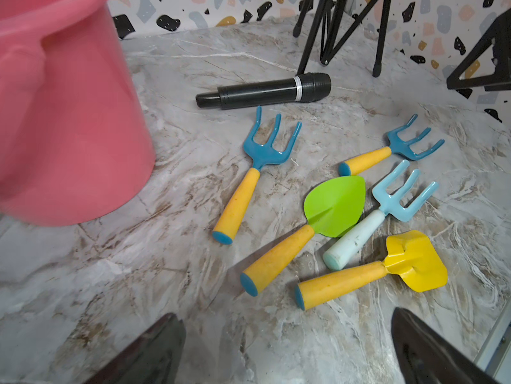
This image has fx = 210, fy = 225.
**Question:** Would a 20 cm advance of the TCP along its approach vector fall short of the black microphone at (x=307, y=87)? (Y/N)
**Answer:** Y

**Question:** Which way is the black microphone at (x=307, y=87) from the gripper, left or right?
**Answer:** right

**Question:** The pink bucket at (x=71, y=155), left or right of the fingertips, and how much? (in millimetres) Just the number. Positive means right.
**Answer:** -171

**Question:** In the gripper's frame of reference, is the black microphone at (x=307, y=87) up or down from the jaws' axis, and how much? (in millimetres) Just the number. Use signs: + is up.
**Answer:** 83

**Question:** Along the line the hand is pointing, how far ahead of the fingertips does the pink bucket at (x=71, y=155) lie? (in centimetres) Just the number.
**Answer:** 10.4

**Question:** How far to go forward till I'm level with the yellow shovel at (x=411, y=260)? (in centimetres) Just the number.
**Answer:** 13.0

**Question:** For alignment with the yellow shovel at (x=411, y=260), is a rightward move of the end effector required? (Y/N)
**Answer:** Y

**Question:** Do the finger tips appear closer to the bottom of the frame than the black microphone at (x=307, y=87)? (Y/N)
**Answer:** Y

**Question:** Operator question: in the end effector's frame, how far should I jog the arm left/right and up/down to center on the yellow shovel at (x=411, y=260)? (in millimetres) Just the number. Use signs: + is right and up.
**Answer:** [144, -83]

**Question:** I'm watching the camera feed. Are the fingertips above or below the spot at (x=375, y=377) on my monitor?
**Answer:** above

